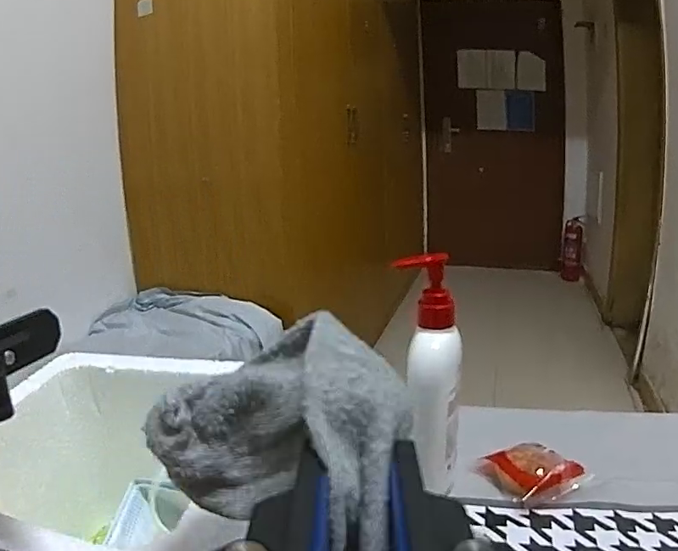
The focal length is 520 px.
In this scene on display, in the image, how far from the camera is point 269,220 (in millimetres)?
1508

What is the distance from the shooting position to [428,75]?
3648mm

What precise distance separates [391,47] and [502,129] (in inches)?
50.39

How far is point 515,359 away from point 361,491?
7.909 feet

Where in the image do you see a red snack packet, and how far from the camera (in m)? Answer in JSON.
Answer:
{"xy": [532, 467], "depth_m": 0.393}

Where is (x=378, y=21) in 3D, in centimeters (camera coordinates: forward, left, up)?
(241.6, -18.6, 129.2)

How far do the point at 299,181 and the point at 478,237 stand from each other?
8.346ft

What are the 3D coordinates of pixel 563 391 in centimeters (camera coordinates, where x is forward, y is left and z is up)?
(200.9, -94.4, -47.8)

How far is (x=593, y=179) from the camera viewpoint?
3188 mm

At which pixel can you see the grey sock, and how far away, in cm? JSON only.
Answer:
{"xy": [271, 431], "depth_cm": 12.6}

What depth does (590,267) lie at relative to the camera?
3.190m

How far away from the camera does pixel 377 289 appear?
2578mm

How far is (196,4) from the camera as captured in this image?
1388mm

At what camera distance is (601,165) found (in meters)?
2.893

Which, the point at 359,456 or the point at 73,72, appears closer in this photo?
the point at 359,456

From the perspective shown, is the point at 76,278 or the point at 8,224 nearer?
the point at 8,224

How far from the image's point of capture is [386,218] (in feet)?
9.043

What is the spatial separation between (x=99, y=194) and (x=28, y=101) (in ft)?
1.343

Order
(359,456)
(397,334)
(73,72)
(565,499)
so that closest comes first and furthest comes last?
(359,456) < (565,499) < (73,72) < (397,334)
